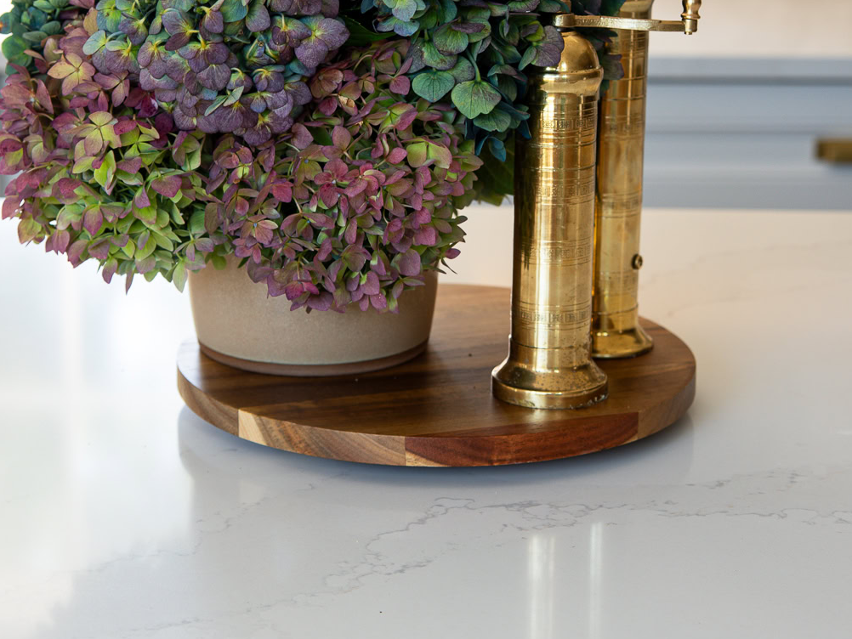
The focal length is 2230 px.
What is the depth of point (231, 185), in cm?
123.6
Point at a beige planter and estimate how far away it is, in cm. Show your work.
Position in the image: (303, 332)
Opposite edges: (194, 317), (426, 338)
Span in pixels = sqrt((426 - 194)^2 + (338 - 317)^2) = 233 px
True span ≈ 13.9 cm
Depth = focal length * true span / span in pixels = 2230 * 13.9 / 233 = 133.0 cm
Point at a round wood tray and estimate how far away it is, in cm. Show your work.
Position in the image: (440, 399)
Opposite edges: (188, 404), (692, 390)
Span in pixels = sqrt((692 - 188)^2 + (404 - 390)^2) = 504 px
True span ≈ 29.2 cm
Depth = focal length * true span / span in pixels = 2230 * 29.2 / 504 = 129.2 cm
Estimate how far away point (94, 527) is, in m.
1.203
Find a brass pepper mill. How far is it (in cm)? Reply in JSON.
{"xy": [630, 136], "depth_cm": 135.4}
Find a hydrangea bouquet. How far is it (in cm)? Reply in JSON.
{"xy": [287, 53], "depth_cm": 121.4}
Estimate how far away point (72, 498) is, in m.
1.239
